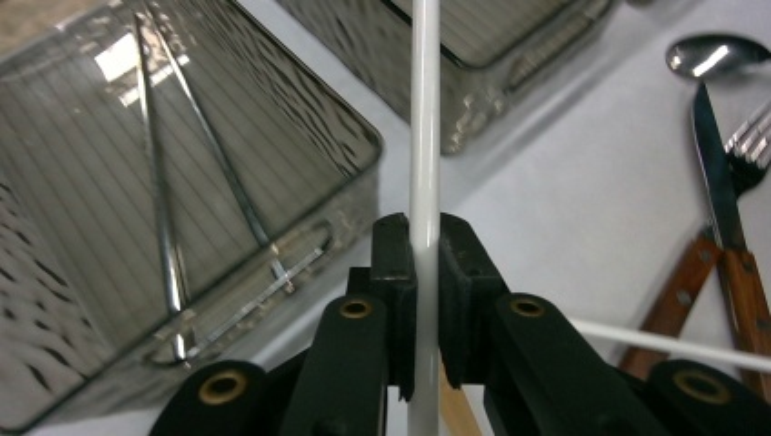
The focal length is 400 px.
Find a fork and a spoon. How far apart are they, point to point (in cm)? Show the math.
Fork: pixel (748, 149), depth ≈ 22.9 cm
Spoon: pixel (713, 55), depth ≈ 25.0 cm
Gap in the image plane ≈ 6.4 cm
Depth gap = 25.0 − 22.9 = 2.1 cm
Total distance = √(gap in the image plane² + depth gap²) = √(6.4² + 2.1²) = 6.7 cm
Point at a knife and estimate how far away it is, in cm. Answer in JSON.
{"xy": [742, 293], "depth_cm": 19.2}
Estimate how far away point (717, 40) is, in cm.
25.1
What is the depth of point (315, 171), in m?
0.229
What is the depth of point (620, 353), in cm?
19.4
